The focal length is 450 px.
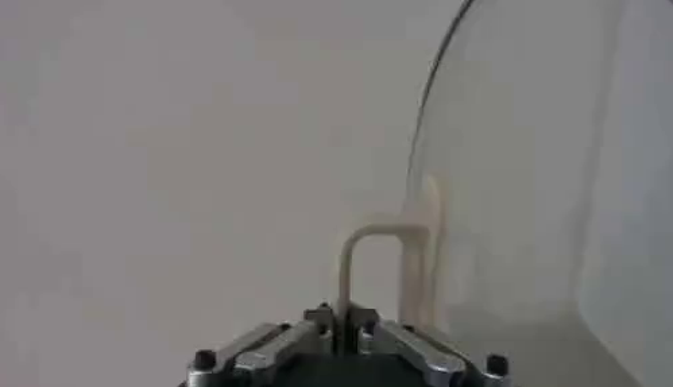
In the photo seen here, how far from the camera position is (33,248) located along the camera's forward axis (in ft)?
1.88

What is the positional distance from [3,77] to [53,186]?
14.3 centimetres

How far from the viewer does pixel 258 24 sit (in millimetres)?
505

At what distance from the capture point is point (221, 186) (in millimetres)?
563

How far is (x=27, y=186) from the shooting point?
0.56m

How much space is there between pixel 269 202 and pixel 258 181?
0.102ft

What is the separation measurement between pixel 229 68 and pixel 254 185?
0.476 feet

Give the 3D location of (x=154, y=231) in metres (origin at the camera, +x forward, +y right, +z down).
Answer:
(0.569, -0.238, 0.050)

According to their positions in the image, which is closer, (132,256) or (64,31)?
(64,31)

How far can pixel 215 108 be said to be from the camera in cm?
53.5

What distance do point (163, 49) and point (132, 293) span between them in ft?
1.04

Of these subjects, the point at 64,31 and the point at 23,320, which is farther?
the point at 23,320

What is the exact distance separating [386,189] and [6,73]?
19.13 inches

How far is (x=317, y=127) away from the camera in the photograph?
538 millimetres

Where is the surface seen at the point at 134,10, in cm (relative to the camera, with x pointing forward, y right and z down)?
(50.0, -23.2, -20.9)

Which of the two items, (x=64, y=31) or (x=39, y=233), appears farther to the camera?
(x=39, y=233)

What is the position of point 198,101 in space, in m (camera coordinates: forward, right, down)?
(0.532, -0.167, -0.110)

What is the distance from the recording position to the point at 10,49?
0.51m

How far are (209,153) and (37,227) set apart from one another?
0.26 m

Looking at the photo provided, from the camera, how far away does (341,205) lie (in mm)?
566

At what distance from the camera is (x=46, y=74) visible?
1.713 feet
